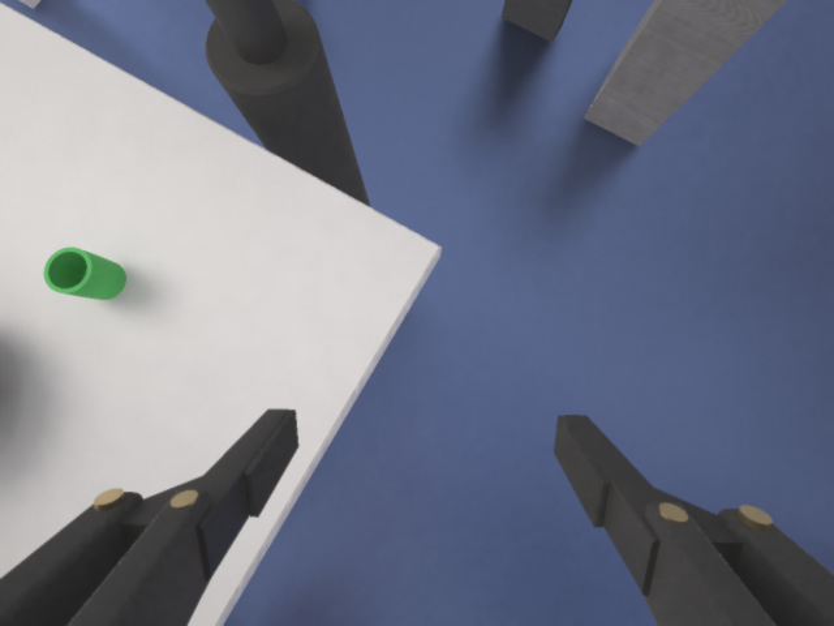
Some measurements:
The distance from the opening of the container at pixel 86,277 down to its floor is 0.023 m.
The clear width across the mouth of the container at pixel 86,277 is 0.026 m.
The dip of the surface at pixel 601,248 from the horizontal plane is 0 deg.
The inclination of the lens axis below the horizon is 82 deg.
